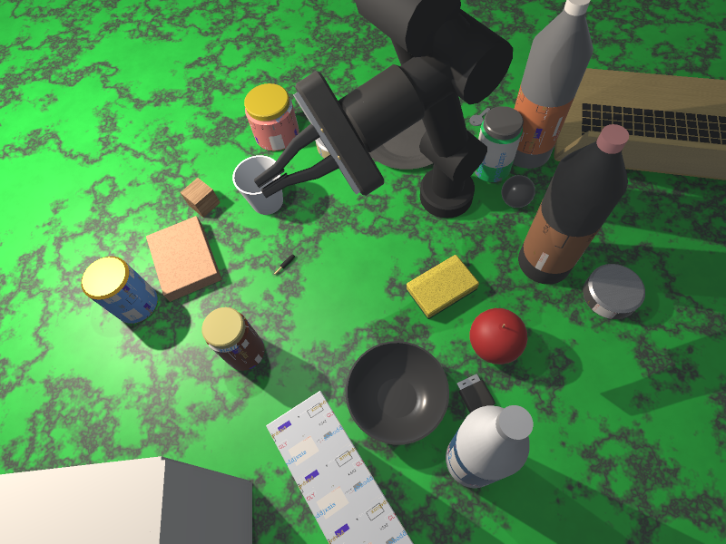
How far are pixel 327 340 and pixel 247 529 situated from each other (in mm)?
290

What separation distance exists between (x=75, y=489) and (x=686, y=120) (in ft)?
3.649

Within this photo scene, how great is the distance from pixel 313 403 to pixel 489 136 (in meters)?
0.565

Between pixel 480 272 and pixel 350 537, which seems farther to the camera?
pixel 480 272

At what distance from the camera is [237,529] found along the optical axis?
632 mm

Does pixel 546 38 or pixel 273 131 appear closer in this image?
pixel 546 38

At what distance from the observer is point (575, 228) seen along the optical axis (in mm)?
674

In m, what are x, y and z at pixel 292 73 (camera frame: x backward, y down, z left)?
(-1.089, -0.431, 0.153)

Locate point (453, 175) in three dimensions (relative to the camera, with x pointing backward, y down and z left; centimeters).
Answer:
(-77.6, -15.0, -14.0)

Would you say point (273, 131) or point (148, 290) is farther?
point (273, 131)

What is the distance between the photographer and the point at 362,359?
74.8 cm

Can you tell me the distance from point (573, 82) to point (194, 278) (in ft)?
2.222

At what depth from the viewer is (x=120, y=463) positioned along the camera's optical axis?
1.496ft

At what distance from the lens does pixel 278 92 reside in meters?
0.932

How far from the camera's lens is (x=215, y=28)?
46.15 inches

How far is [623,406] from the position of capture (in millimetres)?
737

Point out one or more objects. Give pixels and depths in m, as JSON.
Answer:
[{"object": "jar", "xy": [233, 338], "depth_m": 0.693}, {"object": "sponge", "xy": [442, 286], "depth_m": 0.814}, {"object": "plug", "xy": [475, 393], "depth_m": 0.749}]

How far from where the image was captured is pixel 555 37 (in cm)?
71.4
